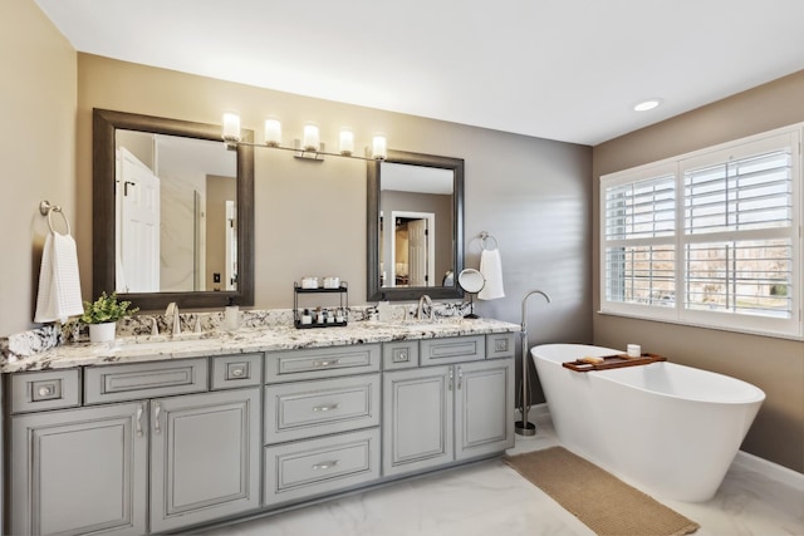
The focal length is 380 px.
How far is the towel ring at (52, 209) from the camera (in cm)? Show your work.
Edge pixels: (44, 199), (66, 235)
Actual size: about 19.5 cm
Size in the image = sqrt((66 - 44)^2 + (235 - 199)^2) = 42 px
Distance from the camera = focal length * actual size / size in the image = 380 * 19.5 / 42 = 176.4 cm
